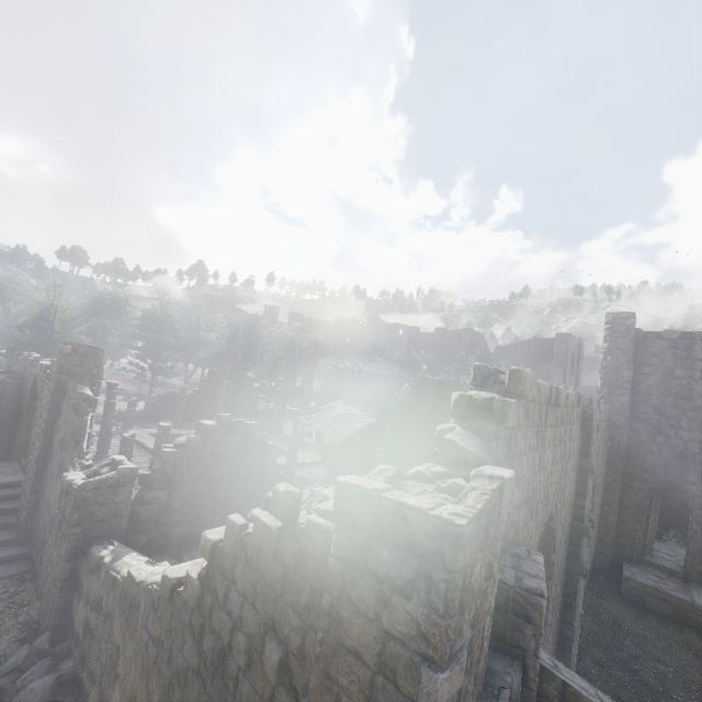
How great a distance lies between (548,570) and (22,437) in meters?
22.1

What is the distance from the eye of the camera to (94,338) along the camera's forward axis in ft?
160

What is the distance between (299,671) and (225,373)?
31.9 m

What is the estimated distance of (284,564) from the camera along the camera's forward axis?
14.4ft

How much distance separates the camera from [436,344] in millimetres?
49844

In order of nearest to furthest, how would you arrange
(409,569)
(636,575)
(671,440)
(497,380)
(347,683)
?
1. (409,569)
2. (347,683)
3. (497,380)
4. (636,575)
5. (671,440)

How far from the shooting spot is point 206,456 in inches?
468

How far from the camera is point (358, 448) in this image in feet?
92.8

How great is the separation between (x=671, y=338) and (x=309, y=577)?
2121 centimetres

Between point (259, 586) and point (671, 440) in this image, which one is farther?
point (671, 440)

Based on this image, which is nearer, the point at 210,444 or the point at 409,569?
the point at 409,569

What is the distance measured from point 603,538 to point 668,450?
17.4 ft

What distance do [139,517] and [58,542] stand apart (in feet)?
6.06

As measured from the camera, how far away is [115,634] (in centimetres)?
715

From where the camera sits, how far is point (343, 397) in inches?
1180

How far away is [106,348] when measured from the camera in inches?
1912

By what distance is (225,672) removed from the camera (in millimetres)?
4875

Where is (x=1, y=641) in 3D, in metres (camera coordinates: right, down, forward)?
(-9.12, 7.57, 9.16)

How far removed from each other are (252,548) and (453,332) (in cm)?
4643

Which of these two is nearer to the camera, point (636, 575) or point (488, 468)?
point (488, 468)

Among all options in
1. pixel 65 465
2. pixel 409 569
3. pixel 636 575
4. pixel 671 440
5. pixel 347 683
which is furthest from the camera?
pixel 671 440

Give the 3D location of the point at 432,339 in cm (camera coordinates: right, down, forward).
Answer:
(1184, -167, 5084)

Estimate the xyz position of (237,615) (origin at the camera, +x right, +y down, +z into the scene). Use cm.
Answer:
(-157, 367, 487)
